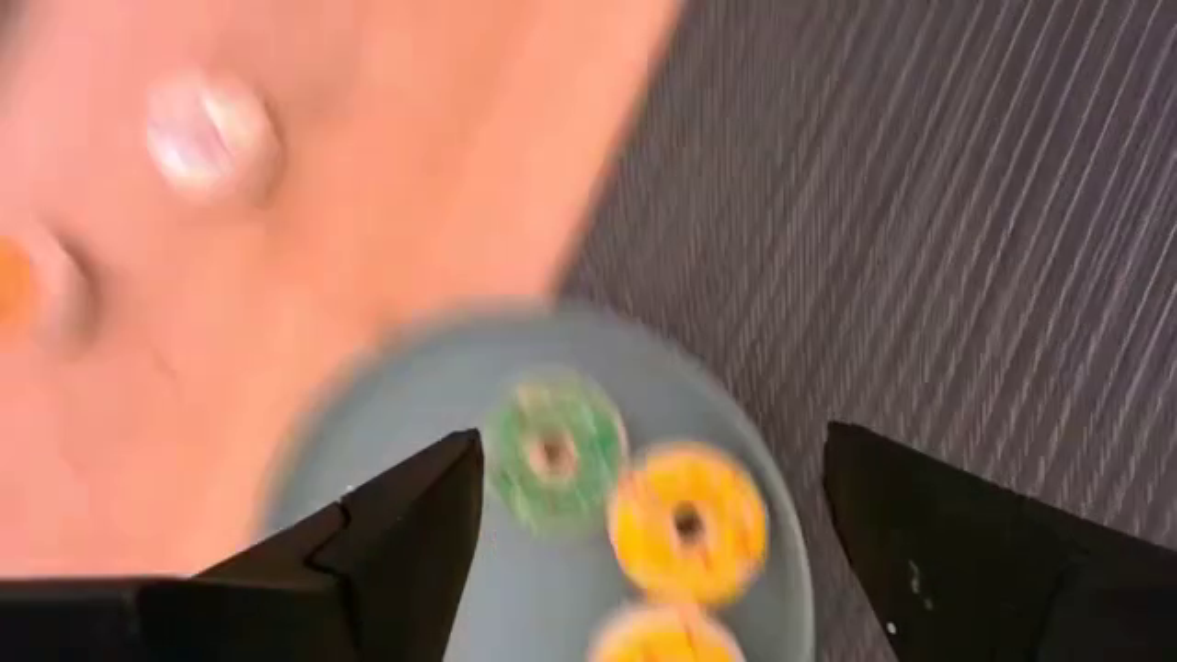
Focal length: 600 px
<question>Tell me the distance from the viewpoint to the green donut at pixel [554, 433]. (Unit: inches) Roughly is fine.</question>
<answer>The depth is 8 inches.</answer>
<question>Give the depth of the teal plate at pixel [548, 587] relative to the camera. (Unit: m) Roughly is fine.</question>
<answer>0.21 metres or so.</answer>
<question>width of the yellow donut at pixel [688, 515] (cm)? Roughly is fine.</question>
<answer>roughly 5 centimetres</answer>
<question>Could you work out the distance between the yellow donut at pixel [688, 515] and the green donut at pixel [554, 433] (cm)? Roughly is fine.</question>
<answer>They're about 5 centimetres apart.</answer>
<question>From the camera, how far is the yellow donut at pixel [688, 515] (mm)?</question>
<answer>The camera is 192 millimetres from the yellow donut at pixel [688, 515].</answer>
